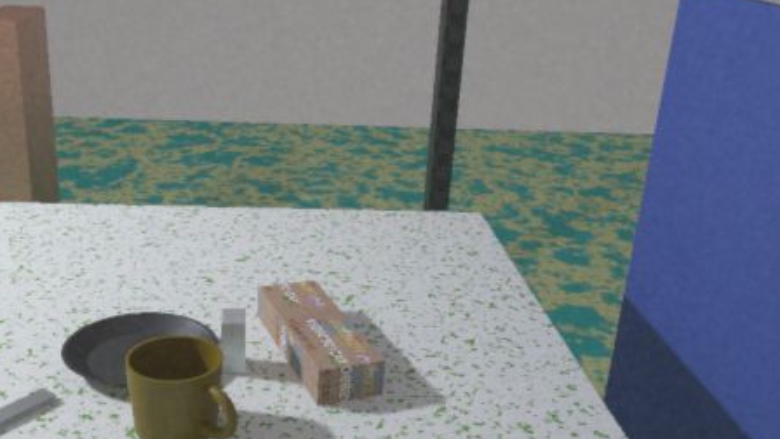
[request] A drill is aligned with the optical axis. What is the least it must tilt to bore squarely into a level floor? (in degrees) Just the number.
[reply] 70
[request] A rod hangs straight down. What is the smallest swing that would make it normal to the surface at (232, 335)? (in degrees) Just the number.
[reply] 90
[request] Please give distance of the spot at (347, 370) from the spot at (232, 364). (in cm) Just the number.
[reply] 12
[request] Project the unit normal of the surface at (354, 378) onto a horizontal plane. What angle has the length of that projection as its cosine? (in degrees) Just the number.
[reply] 0
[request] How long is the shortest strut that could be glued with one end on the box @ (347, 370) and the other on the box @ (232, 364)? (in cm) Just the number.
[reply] 4
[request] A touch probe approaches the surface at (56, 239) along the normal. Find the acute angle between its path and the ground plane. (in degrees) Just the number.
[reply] 90
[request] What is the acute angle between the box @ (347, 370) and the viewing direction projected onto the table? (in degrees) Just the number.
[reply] 26
